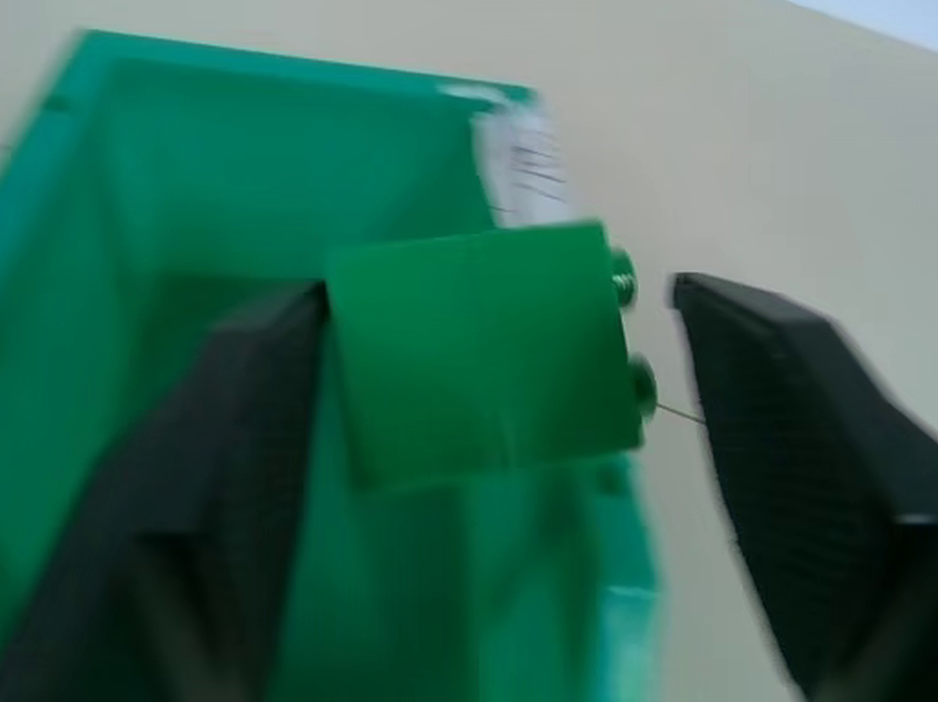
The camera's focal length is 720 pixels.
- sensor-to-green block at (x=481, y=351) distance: 9.3 cm
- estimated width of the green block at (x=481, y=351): 3.6 cm
